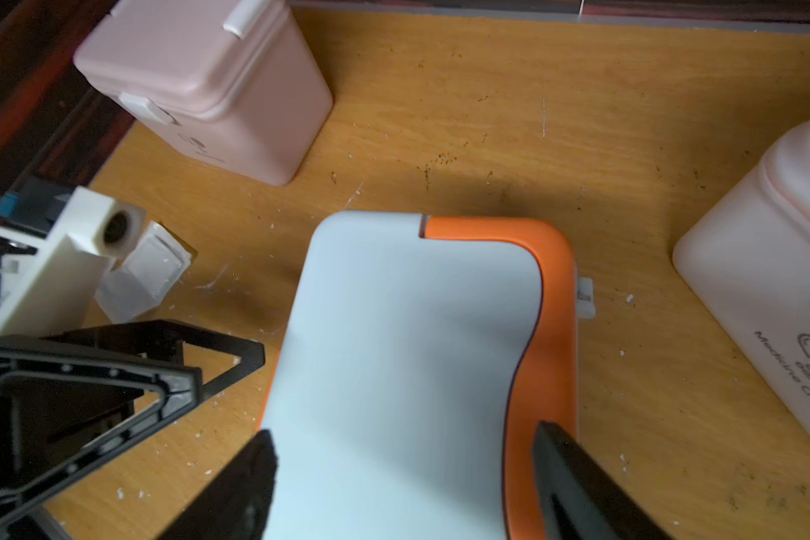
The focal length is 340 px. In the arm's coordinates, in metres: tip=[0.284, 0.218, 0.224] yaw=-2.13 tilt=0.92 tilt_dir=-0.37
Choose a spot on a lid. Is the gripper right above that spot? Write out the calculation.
Lid: pixel (180, 36)
Where the gripper would land: (440, 434)
Gap right in the picture ~ -0.248 m
Gap up in the picture ~ 0.330 m
Picture right, in the arm's axes = (cos(yaw), sin(yaw)) = (cos(-2.13), sin(-2.13)) = (-0.531, -0.848)
Picture up, in the arm's axes = (-sin(yaw), cos(yaw)) = (0.848, -0.531)
Move = gap right * picture right + gap up * picture up = -0.248 * (-0.531, -0.848) + 0.330 * (0.848, -0.531) = (0.412, 0.035) m
Target = tip + move = (0.284, 0.218) + (0.412, 0.035) = (0.696, 0.253) m
Distance to move = sqrt(0.412**2 + 0.035**2) = 0.413 m
Lined up (within 0.02 m)? 0.413 >= 0.02, so no
